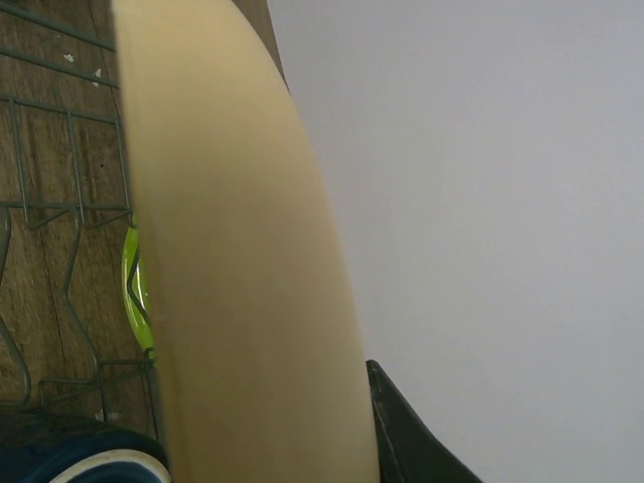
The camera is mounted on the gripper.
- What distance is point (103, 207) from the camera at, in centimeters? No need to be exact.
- Depth: 27 cm.
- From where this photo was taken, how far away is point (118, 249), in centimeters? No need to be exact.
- It's 27 cm away.
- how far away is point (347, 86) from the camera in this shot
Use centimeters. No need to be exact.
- 43 cm.
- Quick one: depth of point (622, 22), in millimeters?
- 295 mm.
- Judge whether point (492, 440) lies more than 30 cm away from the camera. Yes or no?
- Yes.
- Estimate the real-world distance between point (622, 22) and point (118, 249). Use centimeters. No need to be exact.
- That's roughly 41 cm.
